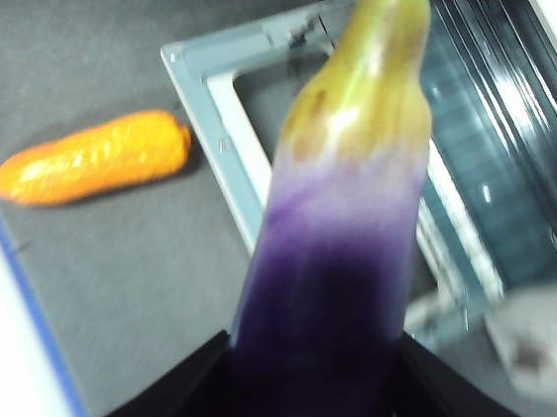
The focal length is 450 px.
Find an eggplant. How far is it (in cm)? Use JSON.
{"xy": [317, 331], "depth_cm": 9.3}
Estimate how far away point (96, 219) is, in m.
0.343
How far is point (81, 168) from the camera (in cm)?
31.2
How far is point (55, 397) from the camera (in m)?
0.315
